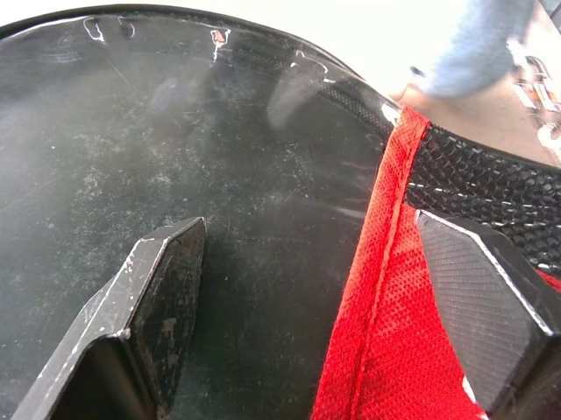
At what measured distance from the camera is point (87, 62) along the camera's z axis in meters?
0.129

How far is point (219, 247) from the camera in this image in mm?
104

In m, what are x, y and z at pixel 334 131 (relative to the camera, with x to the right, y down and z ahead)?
(0.020, -0.032, 0.132)

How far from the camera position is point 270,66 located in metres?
0.141

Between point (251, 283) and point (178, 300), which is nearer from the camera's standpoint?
point (178, 300)

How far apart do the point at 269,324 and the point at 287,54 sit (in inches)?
4.25

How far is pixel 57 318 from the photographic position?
8.6 cm

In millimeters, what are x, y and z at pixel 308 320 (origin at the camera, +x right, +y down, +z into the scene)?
(7, 31, 99)

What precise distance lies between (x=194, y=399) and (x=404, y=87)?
0.163 m

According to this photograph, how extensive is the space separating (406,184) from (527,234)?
4.4cm

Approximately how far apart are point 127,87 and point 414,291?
12.4cm

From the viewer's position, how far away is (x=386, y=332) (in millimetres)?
96

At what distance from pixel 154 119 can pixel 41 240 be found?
55 mm

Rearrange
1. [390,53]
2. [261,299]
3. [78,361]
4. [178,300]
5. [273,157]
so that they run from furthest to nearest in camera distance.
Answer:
[390,53]
[273,157]
[261,299]
[178,300]
[78,361]

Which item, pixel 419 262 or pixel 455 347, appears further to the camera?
pixel 419 262

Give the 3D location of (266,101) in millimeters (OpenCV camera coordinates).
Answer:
(-6, -44, 135)

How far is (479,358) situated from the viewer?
0.072 meters

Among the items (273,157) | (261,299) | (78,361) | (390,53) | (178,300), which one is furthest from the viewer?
(390,53)

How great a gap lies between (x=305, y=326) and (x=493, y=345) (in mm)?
47

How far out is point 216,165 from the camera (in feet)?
0.387

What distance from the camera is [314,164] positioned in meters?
0.124

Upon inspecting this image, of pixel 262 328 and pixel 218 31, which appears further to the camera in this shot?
pixel 218 31

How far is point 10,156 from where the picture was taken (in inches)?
4.17
